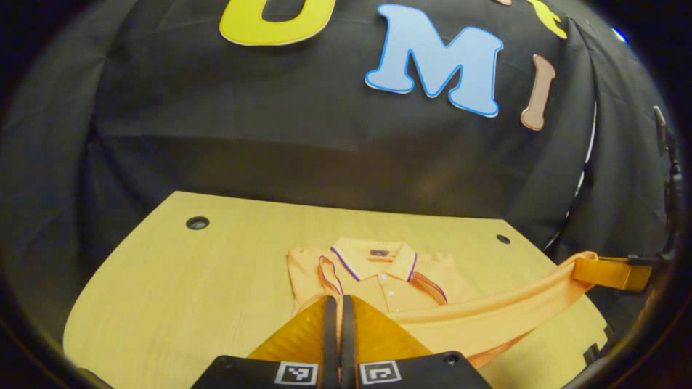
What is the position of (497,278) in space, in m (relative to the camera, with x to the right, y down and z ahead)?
(0.358, 0.221, 0.428)

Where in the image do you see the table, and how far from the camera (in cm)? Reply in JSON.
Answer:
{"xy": [178, 278], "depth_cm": 29.3}

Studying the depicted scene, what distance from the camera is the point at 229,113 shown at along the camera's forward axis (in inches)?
20.28

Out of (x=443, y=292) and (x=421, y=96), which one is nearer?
(x=443, y=292)

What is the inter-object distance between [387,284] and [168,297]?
37.8 cm

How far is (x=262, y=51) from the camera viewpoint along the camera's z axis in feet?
1.506

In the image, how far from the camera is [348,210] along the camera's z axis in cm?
65.4

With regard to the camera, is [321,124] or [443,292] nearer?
[443,292]

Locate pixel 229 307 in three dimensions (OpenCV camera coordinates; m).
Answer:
(-0.173, 0.191, 0.275)

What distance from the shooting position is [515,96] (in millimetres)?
531

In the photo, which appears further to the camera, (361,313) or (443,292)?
(443,292)

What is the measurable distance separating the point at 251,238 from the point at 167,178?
1.340ft

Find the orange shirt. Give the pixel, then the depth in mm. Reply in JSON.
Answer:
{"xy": [380, 278], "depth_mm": 400}

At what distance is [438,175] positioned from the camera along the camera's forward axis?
649 mm

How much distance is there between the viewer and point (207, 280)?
311 mm

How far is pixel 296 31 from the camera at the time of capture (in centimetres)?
44.8

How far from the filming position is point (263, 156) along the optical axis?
57.8cm

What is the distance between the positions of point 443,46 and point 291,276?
0.730m

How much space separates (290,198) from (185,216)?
298 millimetres
